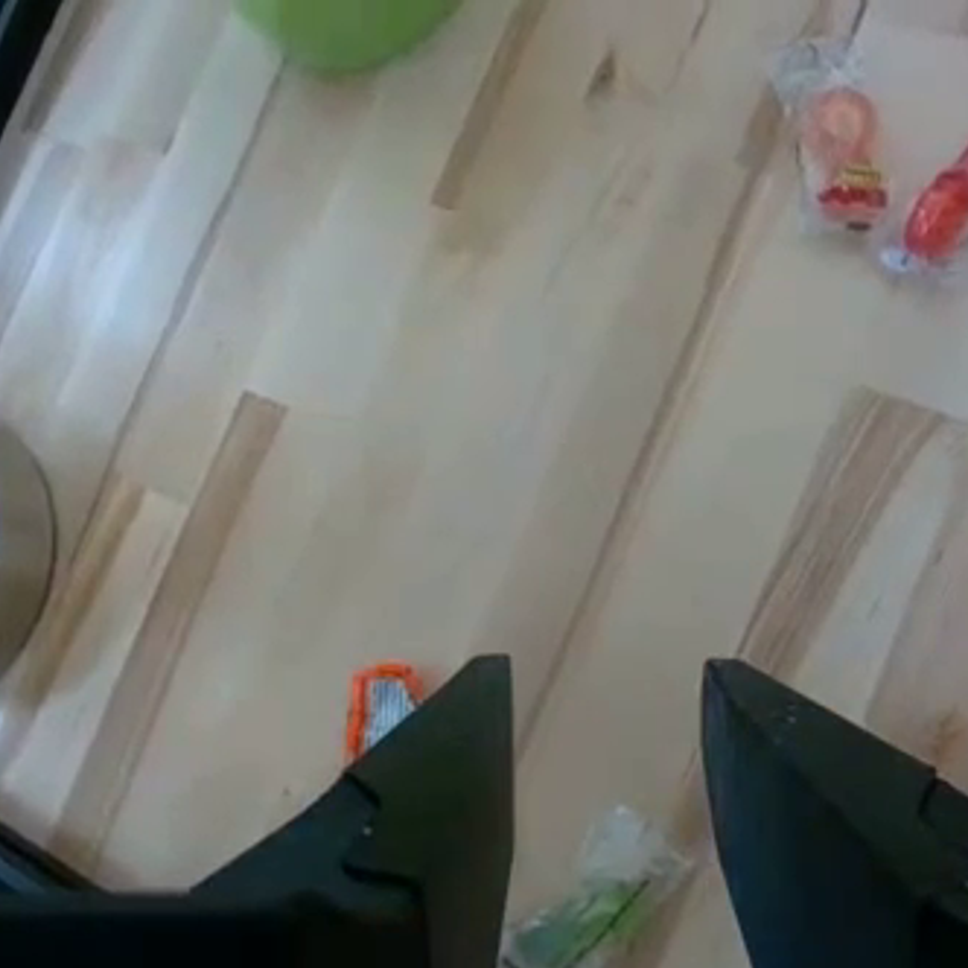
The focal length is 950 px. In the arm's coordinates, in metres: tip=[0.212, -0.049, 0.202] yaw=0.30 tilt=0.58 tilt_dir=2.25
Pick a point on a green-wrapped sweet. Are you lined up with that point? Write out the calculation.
Green-wrapped sweet: at (590, 899)
Going straight down, the gripper lands at: (712, 705)
Gap right in the picture ≈ -0.043 m
Gap up in the picture ≈ -0.063 m
Picture right, in the arm's axes = (cos(yaw), sin(yaw)) = (cos(0.30), sin(0.30)) = (0.955, 0.296)
Picture up, in the arm's axes = (-sin(yaw), cos(yaw)) = (-0.296, 0.955)
Move = gap right × picture right + gap up × picture up = -0.043 × (0.955, 0.296) + (-0.063) × (-0.296, 0.955) = (-0.022, -0.073) m
Goal = tip + move = (0.212, -0.049) + (-0.022, -0.073) = (0.190, -0.122) m
Distance to move = √((-0.022)² + (-0.073)²) = 0.076 m
Lined up (within 0.02 m)? 0.076 ≥ 0.02, so no
